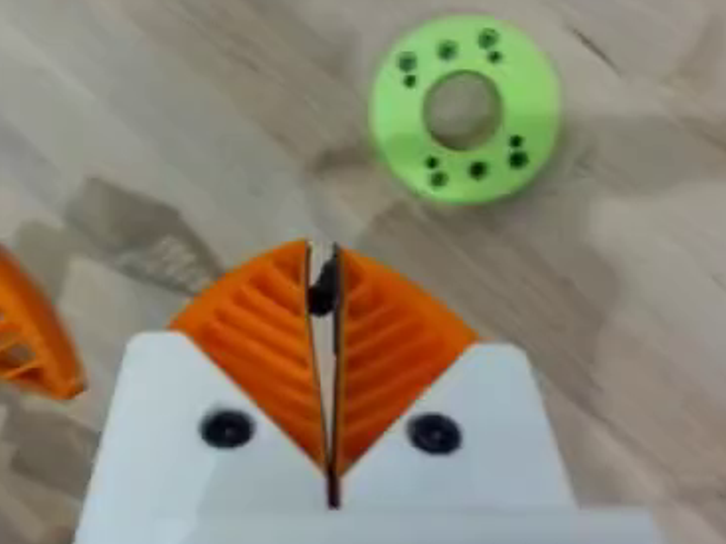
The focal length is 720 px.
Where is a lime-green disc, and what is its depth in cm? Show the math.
Position in the image: (455, 44)
Endpoints: (370, 109), (558, 109)
Size in the image = 558 - 370 = 188 px
True size ~ 8.7 cm
Depth = focal length * true size / size in the image = 720 * 8.7 / 188 = 33.3 cm
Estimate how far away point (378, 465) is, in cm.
11.2
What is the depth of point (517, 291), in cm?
36.8
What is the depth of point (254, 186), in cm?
38.1
